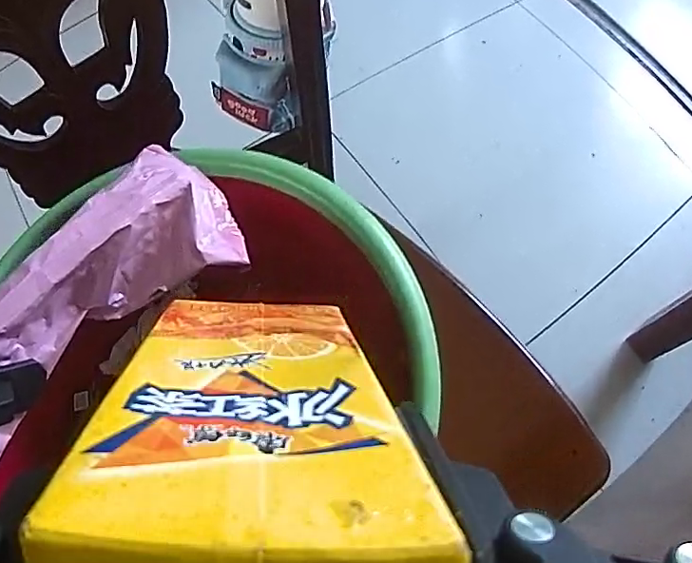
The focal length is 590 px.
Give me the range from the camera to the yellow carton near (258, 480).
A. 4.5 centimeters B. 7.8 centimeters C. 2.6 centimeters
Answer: B. 7.8 centimeters
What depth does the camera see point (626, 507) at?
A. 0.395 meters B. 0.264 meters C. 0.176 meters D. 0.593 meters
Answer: C. 0.176 meters
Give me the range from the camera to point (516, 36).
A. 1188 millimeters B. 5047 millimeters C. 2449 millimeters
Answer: A. 1188 millimeters
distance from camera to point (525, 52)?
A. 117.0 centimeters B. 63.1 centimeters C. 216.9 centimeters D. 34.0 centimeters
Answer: A. 117.0 centimeters
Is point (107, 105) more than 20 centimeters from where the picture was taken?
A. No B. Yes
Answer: B. Yes
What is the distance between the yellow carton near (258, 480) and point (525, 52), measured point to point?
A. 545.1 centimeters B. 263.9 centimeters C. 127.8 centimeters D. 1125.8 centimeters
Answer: C. 127.8 centimeters
